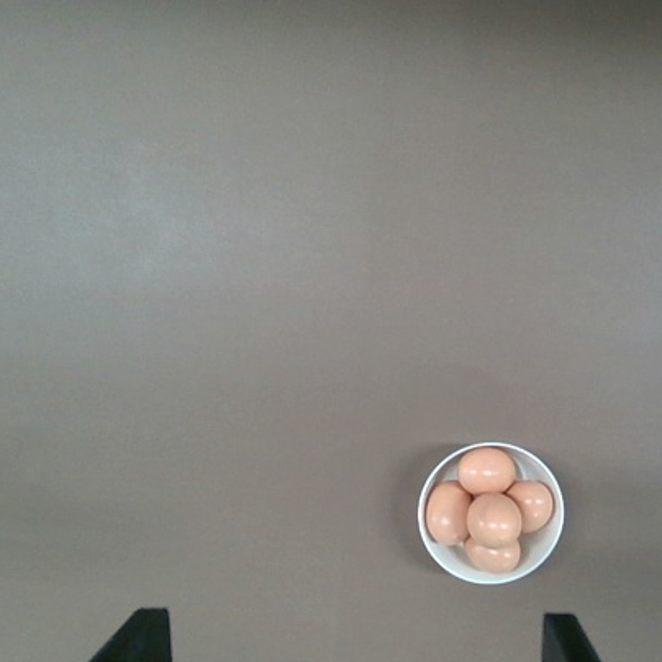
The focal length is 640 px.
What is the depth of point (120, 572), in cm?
57.1
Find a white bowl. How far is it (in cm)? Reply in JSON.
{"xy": [536, 544], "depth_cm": 52.6}
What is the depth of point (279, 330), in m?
0.546
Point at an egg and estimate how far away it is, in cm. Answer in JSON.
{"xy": [533, 498], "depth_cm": 51.2}
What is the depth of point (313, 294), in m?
0.542
